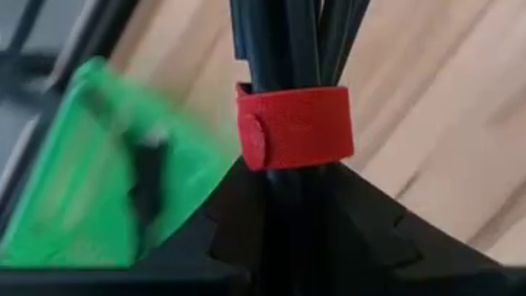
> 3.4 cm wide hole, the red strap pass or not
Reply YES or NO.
YES
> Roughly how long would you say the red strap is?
2.1 cm
